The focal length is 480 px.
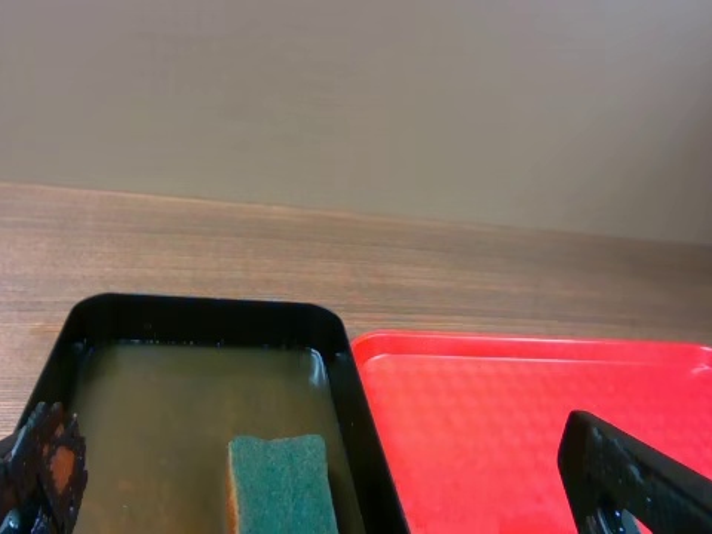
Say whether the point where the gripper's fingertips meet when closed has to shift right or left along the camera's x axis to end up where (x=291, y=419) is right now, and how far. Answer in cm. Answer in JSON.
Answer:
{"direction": "left", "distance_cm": 3.4}

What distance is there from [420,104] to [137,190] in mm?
348

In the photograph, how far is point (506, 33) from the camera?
21.95 inches

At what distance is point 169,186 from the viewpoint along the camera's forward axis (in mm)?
552

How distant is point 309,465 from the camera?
0.829 ft

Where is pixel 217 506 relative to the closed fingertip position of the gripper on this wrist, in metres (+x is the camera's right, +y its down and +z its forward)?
(-0.065, 0.092, 0.153)

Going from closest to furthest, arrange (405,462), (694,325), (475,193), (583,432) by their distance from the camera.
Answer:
(583,432) → (405,462) → (694,325) → (475,193)

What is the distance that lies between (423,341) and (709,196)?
0.630m

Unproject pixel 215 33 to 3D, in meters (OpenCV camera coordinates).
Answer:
(-0.144, -0.239, 0.481)

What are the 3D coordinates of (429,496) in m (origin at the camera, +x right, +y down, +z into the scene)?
(0.043, 0.135, 0.285)

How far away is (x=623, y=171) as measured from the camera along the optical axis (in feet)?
2.311

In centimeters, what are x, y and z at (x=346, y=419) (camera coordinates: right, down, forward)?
(-0.7, 9.8, 30.9)

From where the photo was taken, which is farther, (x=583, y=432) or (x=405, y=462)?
(x=405, y=462)

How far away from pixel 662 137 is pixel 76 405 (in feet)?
2.509

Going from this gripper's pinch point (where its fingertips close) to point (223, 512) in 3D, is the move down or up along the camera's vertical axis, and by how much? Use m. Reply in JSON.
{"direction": "down", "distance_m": 0.095}

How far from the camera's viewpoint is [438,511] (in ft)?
0.914

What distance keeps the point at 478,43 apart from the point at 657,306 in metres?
0.365

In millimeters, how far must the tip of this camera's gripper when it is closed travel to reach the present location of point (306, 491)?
165

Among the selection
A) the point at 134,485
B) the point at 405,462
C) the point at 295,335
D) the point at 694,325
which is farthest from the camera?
the point at 694,325

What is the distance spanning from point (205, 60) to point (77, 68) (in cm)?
12.8

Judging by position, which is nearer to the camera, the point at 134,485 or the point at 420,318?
the point at 134,485

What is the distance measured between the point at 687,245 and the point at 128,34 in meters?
0.843

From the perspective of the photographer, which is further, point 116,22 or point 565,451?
point 116,22

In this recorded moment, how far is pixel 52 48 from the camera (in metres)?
0.450

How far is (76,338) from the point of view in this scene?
1.001 ft

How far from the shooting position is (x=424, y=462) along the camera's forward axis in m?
0.306

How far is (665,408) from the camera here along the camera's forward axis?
0.410 meters
